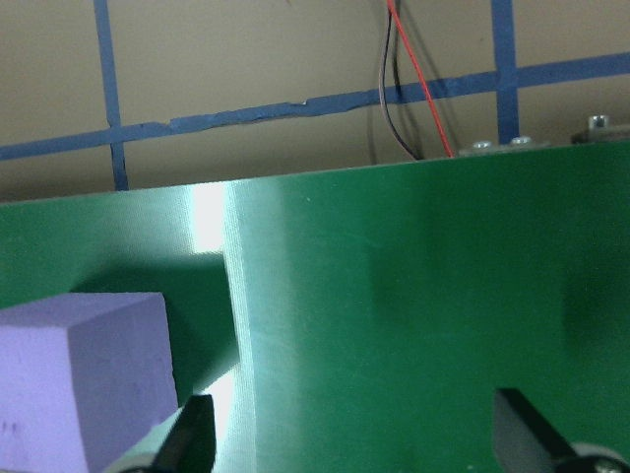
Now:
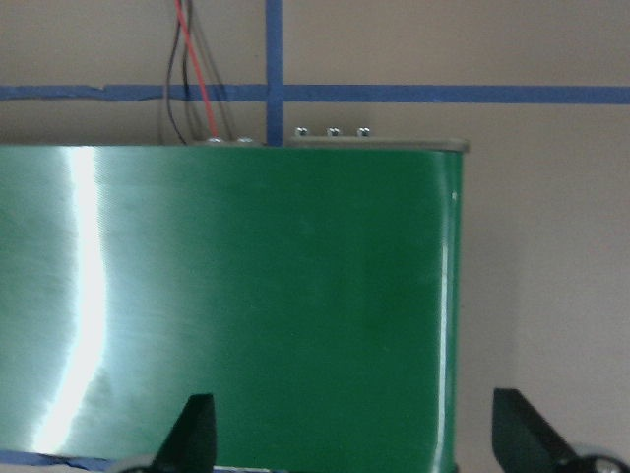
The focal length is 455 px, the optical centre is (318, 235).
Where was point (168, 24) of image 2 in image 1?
[373, 20]
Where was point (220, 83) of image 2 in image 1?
[438, 78]
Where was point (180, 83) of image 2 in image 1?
[392, 85]
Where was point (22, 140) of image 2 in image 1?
[225, 168]
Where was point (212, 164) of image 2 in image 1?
[486, 173]
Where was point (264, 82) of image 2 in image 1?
[492, 68]
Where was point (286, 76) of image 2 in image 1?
[520, 57]
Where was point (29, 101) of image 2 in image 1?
[229, 128]
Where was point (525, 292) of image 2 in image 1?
out of view
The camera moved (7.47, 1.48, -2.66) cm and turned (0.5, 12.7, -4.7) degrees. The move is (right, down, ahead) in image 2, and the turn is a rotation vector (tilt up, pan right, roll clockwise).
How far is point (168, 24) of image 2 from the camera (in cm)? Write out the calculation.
In image 1: (373, 20)
Lens distortion: small
Without the rotation = (373, 20) rotated by (-0.5, -12.7, 4.7) degrees = (289, 27)
Disparity in x = 289 - 168 = 121 px
Pixels from centre = 289 - 318 = -29 px
Depth = (focal length * move right - pixels from centre * move ahead) / disparity = (455 * 7.47 - (-29) * (-2.66)) / 121 = (3398.85 - 77.14) / 121 = 3321.71 / 121 = 27.5 cm
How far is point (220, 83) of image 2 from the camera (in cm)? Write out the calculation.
In image 1: (438, 78)
Lens distortion: small
Without the rotation = (438, 78) rotated by (-0.5, -12.7, 4.7) degrees = (346, 94)
Disparity in x = 346 - 220 = 126 px
Pixels from centre = 346 - 318 = 28 px
Depth = (focal length * move right - pixels from centre * move ahead) / disparity = (455 * 7.47 - 28 * (-2.66)) / 126 = (3398.85 - (-74.48)) / 126 = 3473.33 / 126 = 27.6 cm
